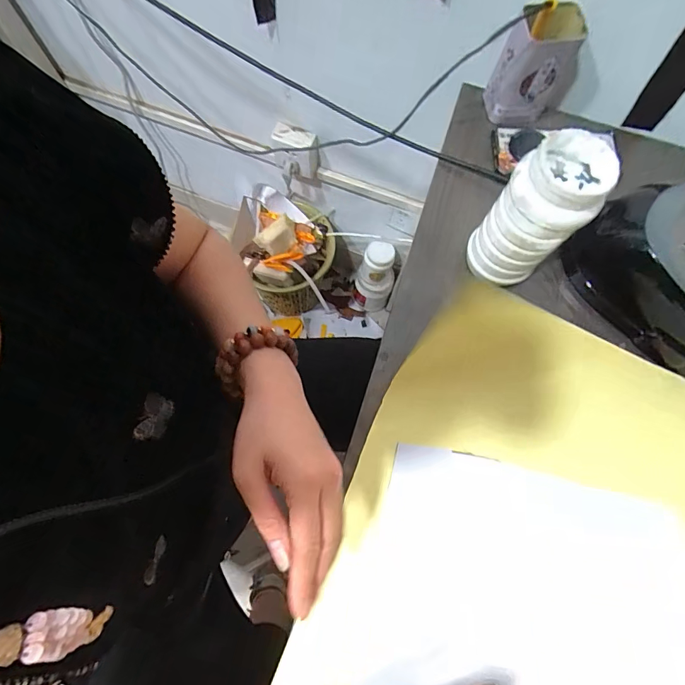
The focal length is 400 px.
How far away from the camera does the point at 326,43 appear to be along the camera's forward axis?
2.120ft

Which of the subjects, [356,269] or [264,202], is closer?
[264,202]

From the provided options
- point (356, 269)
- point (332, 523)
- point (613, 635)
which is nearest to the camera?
point (332, 523)

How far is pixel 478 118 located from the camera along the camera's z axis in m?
0.528

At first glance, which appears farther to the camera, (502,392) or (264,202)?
(264,202)

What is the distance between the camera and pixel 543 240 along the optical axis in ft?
1.180

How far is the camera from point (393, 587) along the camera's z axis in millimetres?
399

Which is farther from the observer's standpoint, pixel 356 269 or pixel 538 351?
pixel 356 269

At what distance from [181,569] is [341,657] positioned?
0.630ft

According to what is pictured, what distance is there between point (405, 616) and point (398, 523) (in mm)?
85

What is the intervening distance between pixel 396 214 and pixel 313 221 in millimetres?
218

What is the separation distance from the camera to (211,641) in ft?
1.591

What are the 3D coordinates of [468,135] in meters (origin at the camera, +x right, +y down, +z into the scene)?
(0.168, -0.275, 0.526)

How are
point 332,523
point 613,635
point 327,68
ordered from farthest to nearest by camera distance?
point 327,68
point 613,635
point 332,523

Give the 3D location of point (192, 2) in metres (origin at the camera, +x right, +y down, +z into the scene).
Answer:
(-0.269, -0.610, 0.709)

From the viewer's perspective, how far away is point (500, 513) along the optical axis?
1.347 ft

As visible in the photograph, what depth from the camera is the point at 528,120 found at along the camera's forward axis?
0.512m

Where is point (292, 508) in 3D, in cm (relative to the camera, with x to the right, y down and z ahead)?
(-3.2, 10.7, 25.4)

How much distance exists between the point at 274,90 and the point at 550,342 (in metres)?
0.663

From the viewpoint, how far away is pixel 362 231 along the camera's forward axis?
101.3 centimetres

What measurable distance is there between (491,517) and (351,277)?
0.930 m

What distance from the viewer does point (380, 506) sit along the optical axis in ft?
1.358
